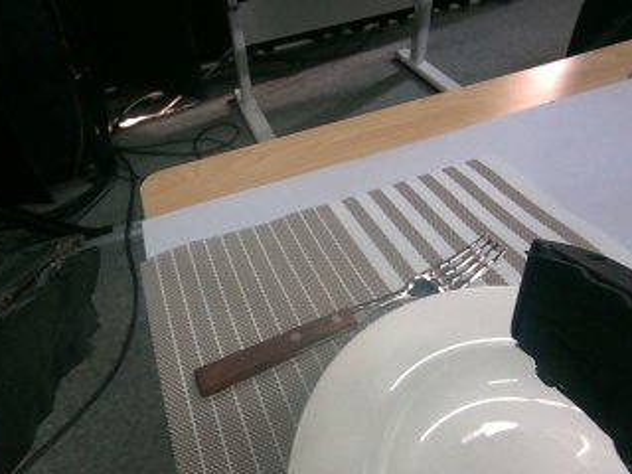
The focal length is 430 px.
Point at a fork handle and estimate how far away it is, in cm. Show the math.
Position in the image: (249, 360)
Opposite edges: (196, 384), (354, 317)
Size in the image = √((354 − 196)² + (384 − 317)²) = 172 px
Real size ≈ 9.8 cm
Distance = focal length × real size ÷ size in the image = 430 × 9.8 ÷ 172 = 24.5 cm
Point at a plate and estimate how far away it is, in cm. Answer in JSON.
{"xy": [433, 401], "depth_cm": 20.2}
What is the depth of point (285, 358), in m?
0.243
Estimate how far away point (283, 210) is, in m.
0.336
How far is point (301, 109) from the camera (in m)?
1.605
